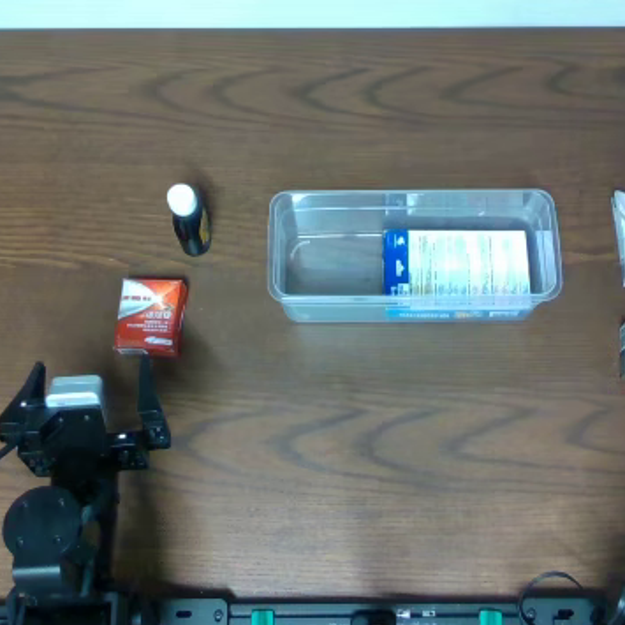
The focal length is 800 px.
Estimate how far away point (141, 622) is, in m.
0.709
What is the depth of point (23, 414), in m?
0.702
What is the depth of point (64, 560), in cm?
58.2
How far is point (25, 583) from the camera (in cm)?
57.4
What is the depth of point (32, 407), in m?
0.748
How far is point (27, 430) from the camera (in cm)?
68.8
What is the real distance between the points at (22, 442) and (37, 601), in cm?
13.1
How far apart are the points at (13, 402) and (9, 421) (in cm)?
2.2
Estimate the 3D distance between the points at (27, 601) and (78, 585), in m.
0.059
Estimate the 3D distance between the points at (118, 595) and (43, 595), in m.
0.060
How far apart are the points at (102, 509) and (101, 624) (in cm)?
9.3
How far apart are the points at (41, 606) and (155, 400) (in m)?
0.190
